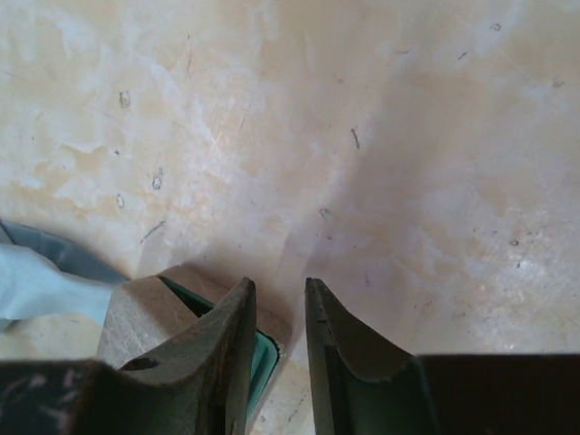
estimated 3D distance, the surface at (177, 95) to the surface at (465, 64):
11.2 cm
the surface at (28, 74) distance to camera:
19.6 cm
the surface at (473, 319) distance from the surface at (399, 57):
9.9 cm
measured depth of the surface at (465, 64):
13.3 cm
the surface at (175, 206) distance from viewpoint:
18.3 cm
point-to-point distance the surface at (294, 194)–the surface at (28, 74):
14.6 cm
the surface at (177, 95) vs the surface at (399, 57) depth delta:
3.2 cm
the surface at (294, 194) depth from viewpoint:
16.2 cm
